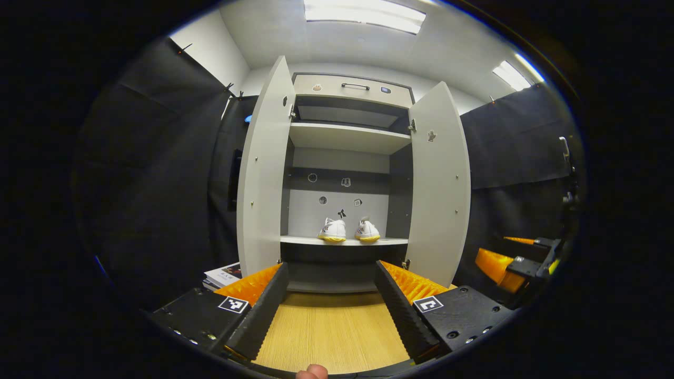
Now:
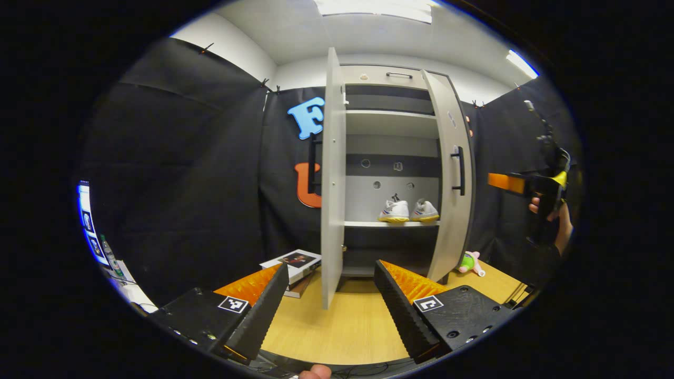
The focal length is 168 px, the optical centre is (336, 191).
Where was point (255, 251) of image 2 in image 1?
[204, 259]
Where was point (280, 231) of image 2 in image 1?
[229, 241]
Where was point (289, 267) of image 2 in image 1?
[232, 279]
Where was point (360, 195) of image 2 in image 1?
[304, 210]
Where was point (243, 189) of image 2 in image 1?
[193, 197]
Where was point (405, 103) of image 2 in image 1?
[357, 117]
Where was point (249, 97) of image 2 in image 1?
[210, 101]
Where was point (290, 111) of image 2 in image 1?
[248, 119]
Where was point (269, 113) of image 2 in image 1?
[227, 120]
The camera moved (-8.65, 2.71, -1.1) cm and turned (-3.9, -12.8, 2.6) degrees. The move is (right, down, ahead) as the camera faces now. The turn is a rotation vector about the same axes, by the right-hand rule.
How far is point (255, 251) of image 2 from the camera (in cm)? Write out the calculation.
Same point in image 1: (204, 259)
Lens distortion: too large to triangulate
Depth ≈ 88.4 cm
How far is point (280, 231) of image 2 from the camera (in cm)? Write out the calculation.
Same point in image 1: (229, 241)
Lens distortion: too large to triangulate
Depth ≈ 100.6 cm
